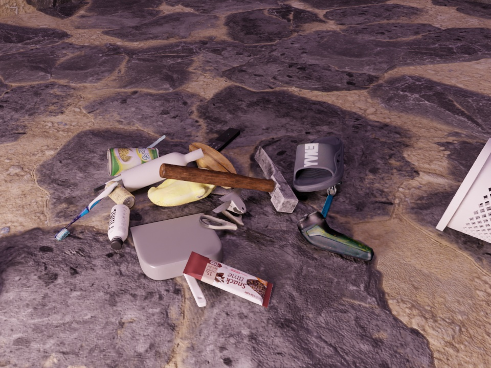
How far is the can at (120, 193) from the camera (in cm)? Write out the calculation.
Opposite edges: (114, 189), (133, 206)
Real span parallel to the image plane ≈ 5.8 cm
Apparent span = √((133 − 114)² + (206 − 189)²) = 25 px
Focal length ≈ 470 px
Depth = focal length × real span / apparent span = 470 × 5.8 / 25 = 109.0 cm
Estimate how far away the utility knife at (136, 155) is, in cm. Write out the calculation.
Opposite edges: (107, 152), (165, 137)
Real span parallel to the image plane ≈ 15.2 cm
Apparent span = √((165 − 107)² + (152 − 137)²) = 60 px
Depth = focal length × real span / apparent span = 470 × 15.2 / 60 = 119.1 cm
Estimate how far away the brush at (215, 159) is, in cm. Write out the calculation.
Opposite edges: (189, 145), (236, 173)
Real span parallel to the image plane ≈ 13.4 cm
Apparent span = √((236 − 189)² + (173 − 145)²) = 55 px
Depth = focal length × real span / apparent span = 470 × 13.4 / 55 = 114.5 cm
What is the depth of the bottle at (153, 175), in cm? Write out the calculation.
Opposite edges: (123, 183), (202, 151)
Real span parallel to the image plane ≈ 20.1 cm
Apparent span = √((202 − 123)² + (183 − 151)²) = 85 px
Depth = focal length × real span / apparent span = 470 × 20.1 / 85 = 111.1 cm
